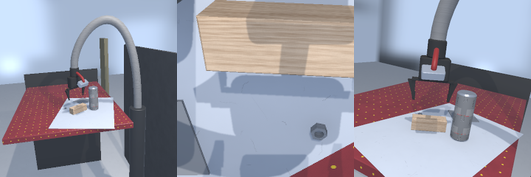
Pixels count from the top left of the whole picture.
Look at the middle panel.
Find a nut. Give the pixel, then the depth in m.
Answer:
[320, 134], 0.224 m

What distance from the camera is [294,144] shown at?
0.24m

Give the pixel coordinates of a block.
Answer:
(288, 38)

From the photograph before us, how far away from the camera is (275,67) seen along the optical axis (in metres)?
0.16

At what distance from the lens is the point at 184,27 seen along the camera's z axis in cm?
19.1

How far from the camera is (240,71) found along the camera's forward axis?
0.16 m

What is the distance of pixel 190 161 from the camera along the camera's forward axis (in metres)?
0.27

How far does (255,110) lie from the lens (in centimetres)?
22.4

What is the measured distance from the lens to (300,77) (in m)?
0.20
